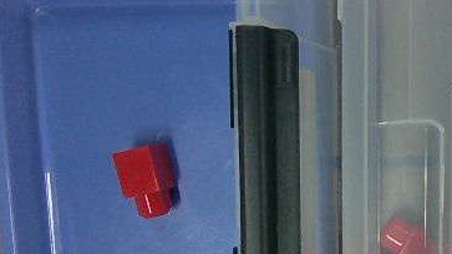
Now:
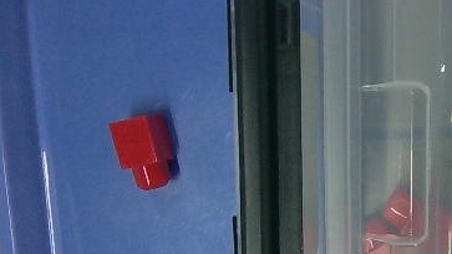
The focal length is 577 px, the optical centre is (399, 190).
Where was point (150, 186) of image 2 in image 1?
[151, 214]
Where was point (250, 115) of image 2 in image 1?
[251, 150]
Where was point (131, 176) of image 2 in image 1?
[133, 204]
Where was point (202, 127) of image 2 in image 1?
[203, 156]
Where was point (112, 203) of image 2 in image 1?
[114, 230]
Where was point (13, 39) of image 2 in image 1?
[19, 71]
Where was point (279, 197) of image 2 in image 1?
[278, 228]
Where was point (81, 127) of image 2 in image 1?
[85, 156]
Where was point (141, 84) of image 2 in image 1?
[143, 114]
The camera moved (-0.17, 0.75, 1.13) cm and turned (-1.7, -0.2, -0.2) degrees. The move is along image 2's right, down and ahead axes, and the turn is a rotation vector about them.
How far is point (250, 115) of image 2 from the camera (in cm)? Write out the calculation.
Same point in image 1: (251, 150)
Lens distortion: small
With the camera's turn undone = (251, 150) rotated by (1.7, 0.2, 0.2) degrees = (253, 132)
Parallax in y = 132 - 115 = 17 px
Pixels from centre = 132 - 190 = -58 px
Depth = (focal length * move down - pixels from centre * move ahead) / parallax = (577 * 0.75 - (-58) * 1.13) / 17 = (432.75 - (-65.54)) / 17 = 498.29 / 17 = 29.3 cm
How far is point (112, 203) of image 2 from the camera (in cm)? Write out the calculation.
Same point in image 1: (114, 230)
Lens distortion: small
With the camera's turn undone = (114, 230) rotated by (1.7, 0.2, 0.2) degrees = (117, 212)
Parallax in y = 212 - 203 = 9 px, too small to triangulate
Depth by eye: about 47.9 cm
